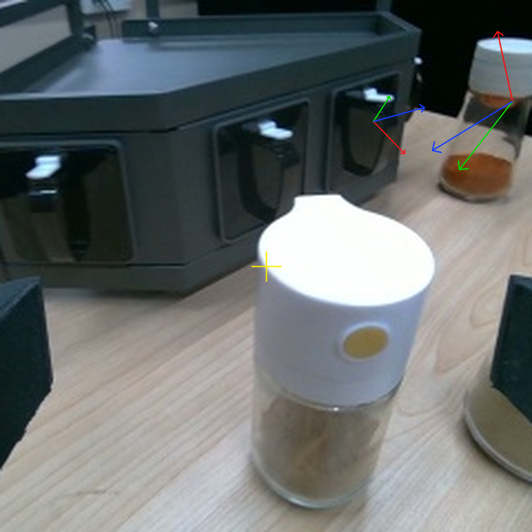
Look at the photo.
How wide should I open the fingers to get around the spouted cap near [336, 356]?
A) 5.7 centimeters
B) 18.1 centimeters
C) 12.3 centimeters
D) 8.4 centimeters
A
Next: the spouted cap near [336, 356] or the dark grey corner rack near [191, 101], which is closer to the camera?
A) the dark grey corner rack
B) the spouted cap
B
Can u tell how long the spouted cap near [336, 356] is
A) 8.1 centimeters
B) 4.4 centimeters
A
